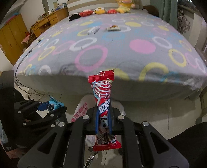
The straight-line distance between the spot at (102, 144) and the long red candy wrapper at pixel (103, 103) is 61 millimetres.
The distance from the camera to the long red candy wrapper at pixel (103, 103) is 100 millimetres.
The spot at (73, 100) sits 653 millimetres from the camera.
